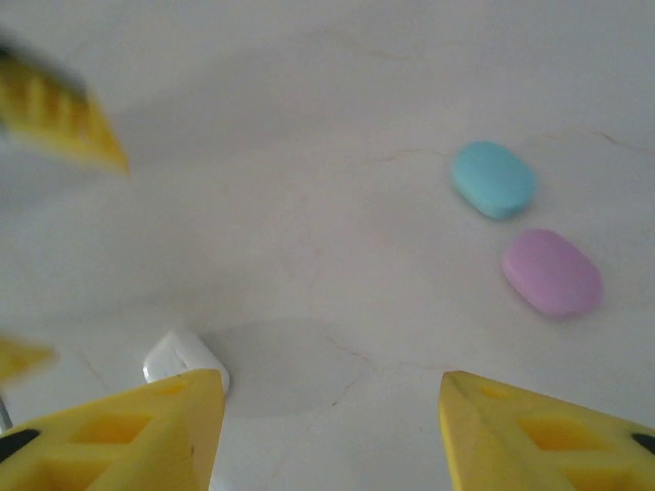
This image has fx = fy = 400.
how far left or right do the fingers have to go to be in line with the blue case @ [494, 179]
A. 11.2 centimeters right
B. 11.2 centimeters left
A
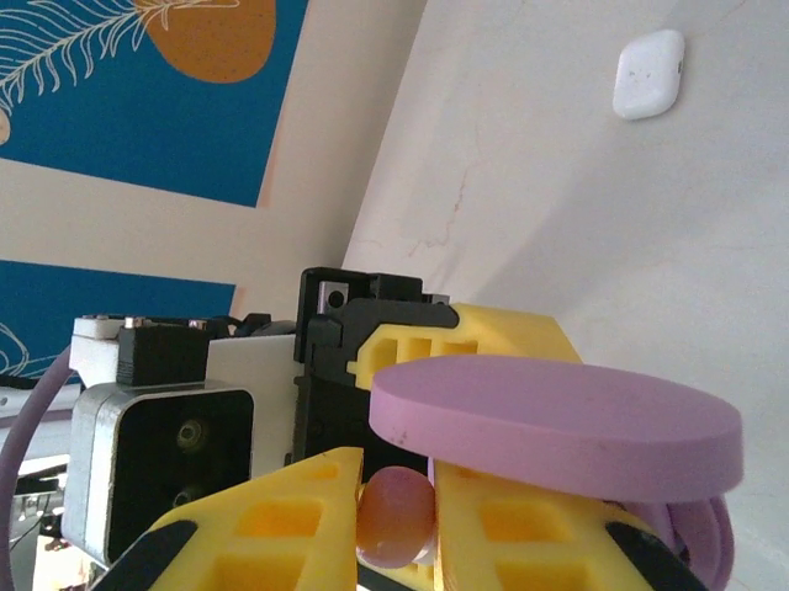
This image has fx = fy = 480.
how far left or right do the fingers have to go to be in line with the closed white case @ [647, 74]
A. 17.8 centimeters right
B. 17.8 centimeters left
A
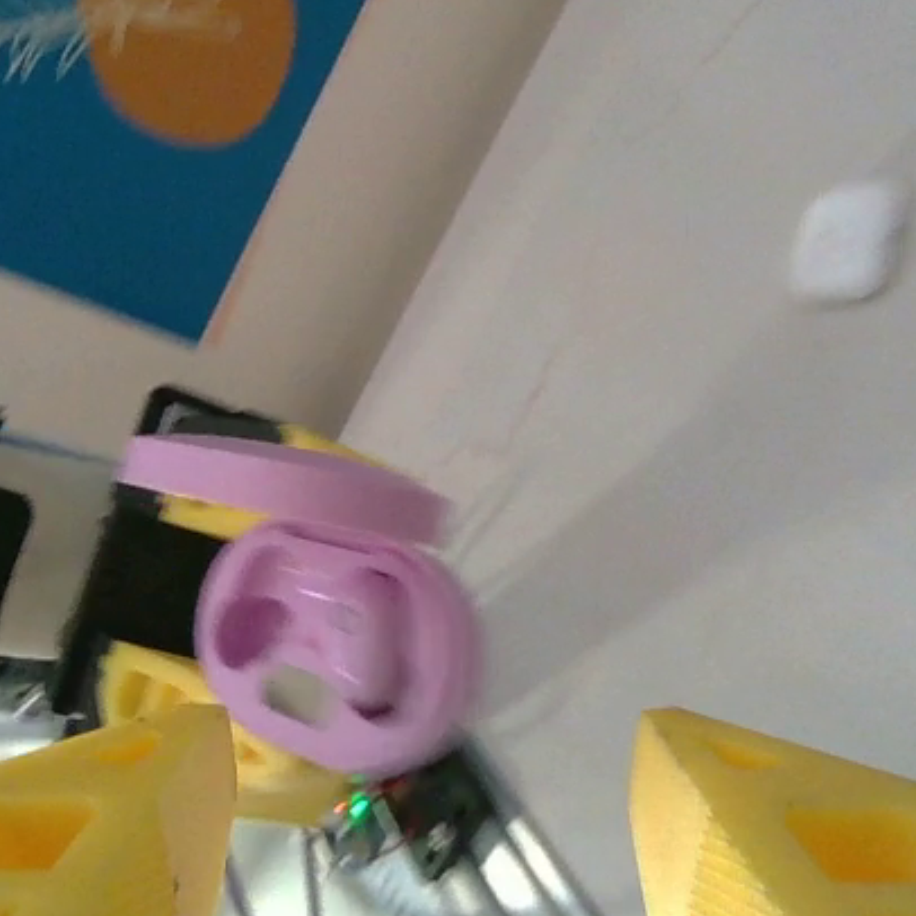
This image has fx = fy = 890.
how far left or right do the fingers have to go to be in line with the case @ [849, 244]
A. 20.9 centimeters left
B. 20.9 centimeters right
B
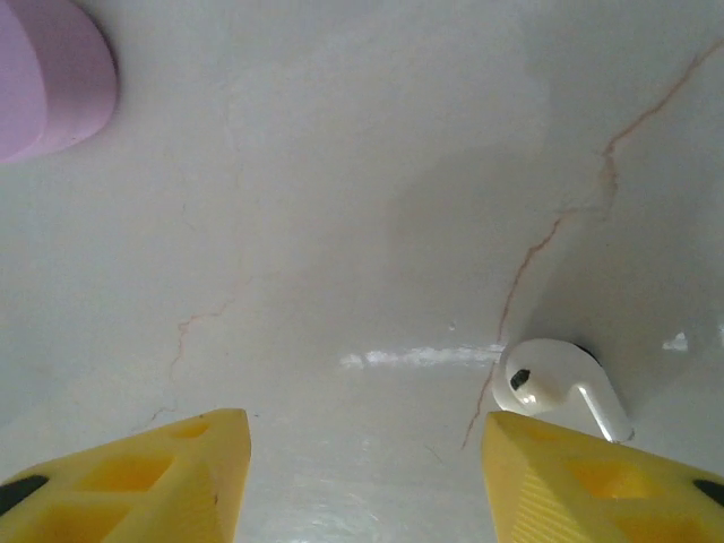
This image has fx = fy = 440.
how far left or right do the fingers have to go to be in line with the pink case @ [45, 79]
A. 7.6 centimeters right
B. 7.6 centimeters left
B
